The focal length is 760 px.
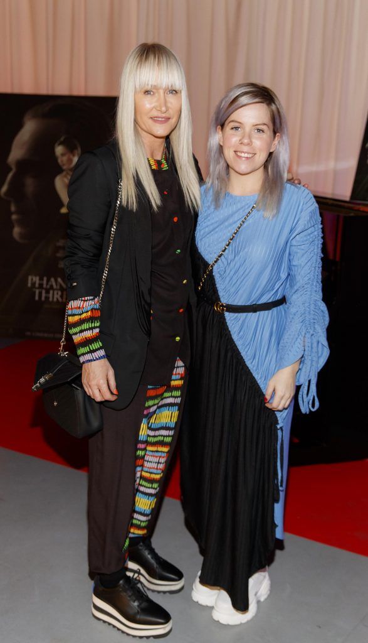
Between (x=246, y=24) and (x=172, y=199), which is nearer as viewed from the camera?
(x=172, y=199)

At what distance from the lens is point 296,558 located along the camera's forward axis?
285 cm

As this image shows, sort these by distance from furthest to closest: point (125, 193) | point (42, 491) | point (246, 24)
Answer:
point (246, 24), point (42, 491), point (125, 193)

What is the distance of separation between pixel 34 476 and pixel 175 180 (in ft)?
5.67

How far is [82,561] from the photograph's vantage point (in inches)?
109

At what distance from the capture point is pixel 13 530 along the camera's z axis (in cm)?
295

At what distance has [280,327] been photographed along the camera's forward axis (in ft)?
7.61

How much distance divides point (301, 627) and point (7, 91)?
4679 mm

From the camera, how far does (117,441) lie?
2301 mm

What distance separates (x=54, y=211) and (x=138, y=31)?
1.41 m

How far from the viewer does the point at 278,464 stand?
2391mm

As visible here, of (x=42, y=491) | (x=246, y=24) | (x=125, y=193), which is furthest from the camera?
(x=246, y=24)

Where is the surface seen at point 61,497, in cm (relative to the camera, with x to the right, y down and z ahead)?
(-52, 75, 323)

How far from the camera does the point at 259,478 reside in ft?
7.86

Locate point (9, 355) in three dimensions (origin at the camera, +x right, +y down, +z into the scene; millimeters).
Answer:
(-1165, 223, 5039)

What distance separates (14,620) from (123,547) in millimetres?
420

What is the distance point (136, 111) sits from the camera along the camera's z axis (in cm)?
214

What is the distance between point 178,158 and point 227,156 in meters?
0.18

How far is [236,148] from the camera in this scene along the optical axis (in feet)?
7.18

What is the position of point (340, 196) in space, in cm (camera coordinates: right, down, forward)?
(96, -77, 465)

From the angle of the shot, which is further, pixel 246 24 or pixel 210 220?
pixel 246 24

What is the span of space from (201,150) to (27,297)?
1.57 meters

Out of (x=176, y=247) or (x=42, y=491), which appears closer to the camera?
(x=176, y=247)
